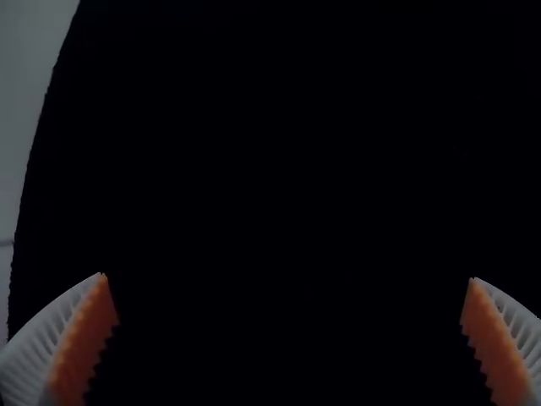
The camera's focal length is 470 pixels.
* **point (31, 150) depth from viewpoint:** 30.7cm
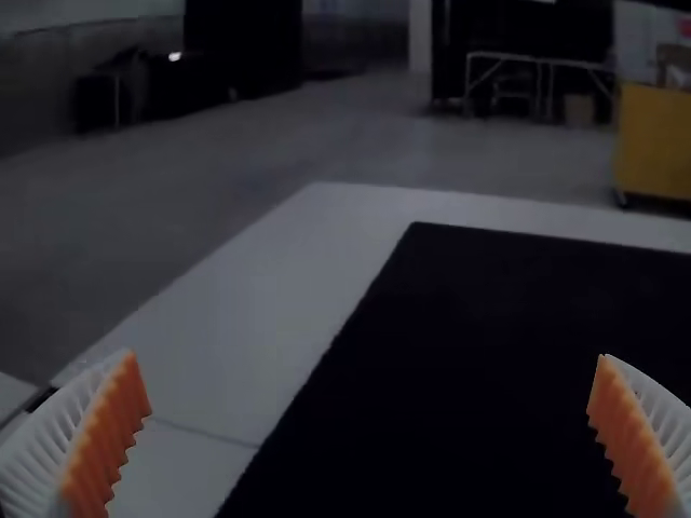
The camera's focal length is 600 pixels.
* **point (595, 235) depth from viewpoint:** 91.9cm
